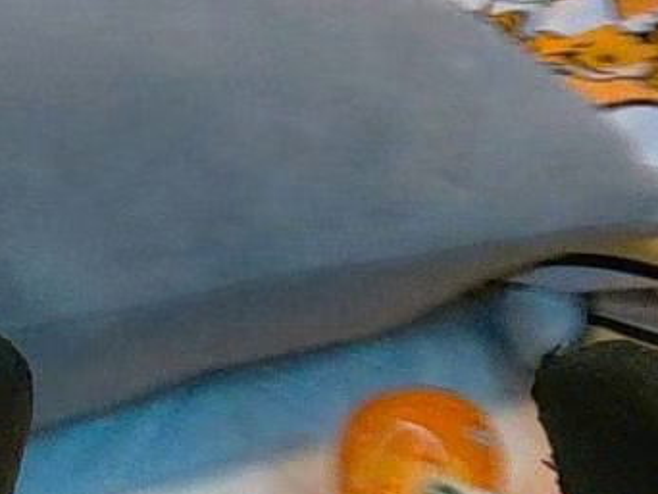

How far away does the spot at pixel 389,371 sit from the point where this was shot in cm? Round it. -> 32 cm
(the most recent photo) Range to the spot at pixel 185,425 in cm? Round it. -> 29 cm
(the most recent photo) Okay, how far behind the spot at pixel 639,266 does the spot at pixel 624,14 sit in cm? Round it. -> 38 cm
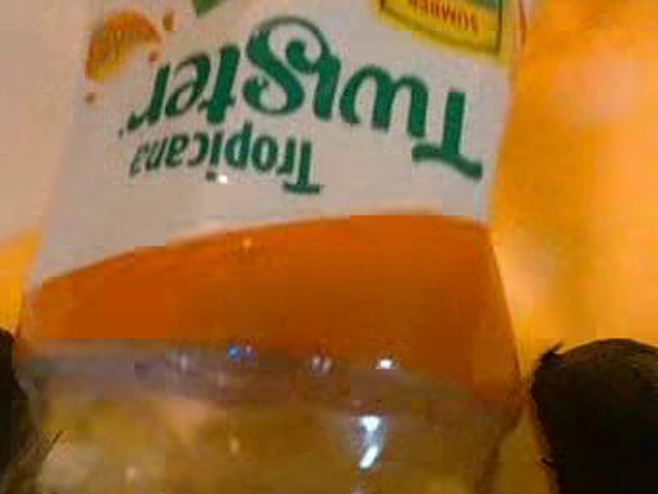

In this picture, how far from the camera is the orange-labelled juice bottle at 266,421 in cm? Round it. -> 7 cm
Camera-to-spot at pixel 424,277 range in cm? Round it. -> 8 cm
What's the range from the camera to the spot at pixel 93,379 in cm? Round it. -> 7 cm
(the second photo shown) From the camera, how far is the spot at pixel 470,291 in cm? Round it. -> 8 cm
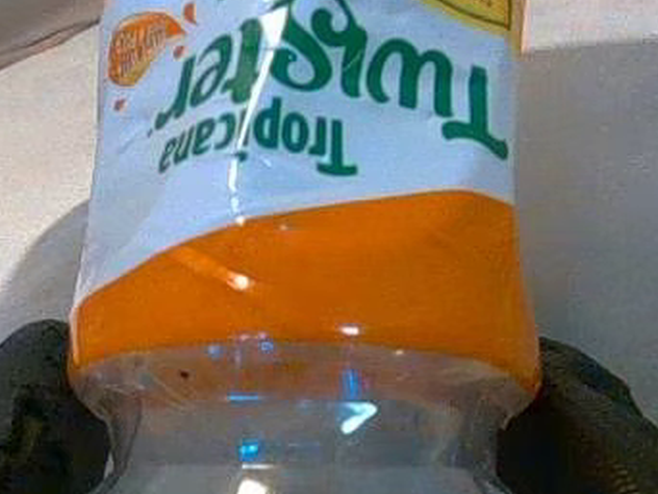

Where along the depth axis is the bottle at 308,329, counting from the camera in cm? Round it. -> 6 cm
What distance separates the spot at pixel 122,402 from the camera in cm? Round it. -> 7 cm
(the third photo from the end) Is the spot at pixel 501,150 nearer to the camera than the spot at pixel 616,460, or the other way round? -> the spot at pixel 616,460
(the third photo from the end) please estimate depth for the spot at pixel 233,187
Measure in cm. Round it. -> 25 cm
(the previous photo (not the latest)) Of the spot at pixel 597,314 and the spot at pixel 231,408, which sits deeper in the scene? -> the spot at pixel 597,314
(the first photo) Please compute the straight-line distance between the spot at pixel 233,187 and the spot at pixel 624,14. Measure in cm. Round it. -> 56 cm
